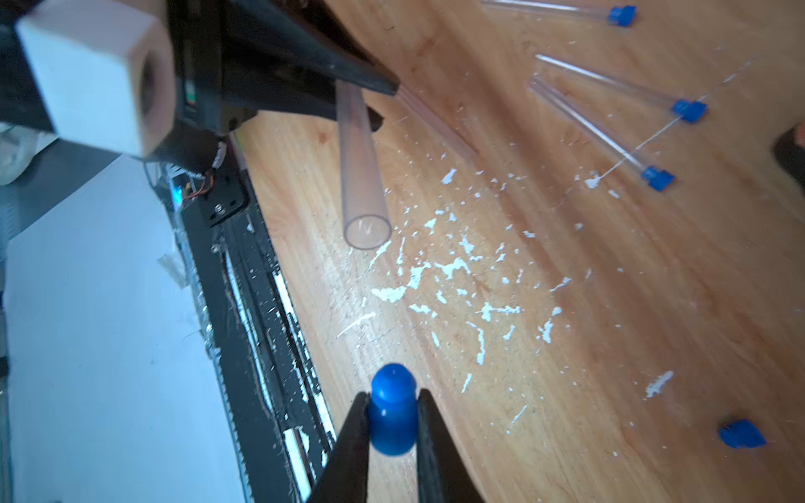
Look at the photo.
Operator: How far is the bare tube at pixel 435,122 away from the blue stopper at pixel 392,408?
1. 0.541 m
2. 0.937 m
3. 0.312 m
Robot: 3
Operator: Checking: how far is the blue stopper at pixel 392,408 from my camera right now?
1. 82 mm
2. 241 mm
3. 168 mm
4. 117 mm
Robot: 1
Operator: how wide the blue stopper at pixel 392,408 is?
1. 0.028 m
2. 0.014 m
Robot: 2
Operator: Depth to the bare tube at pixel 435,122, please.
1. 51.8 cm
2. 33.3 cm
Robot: 2
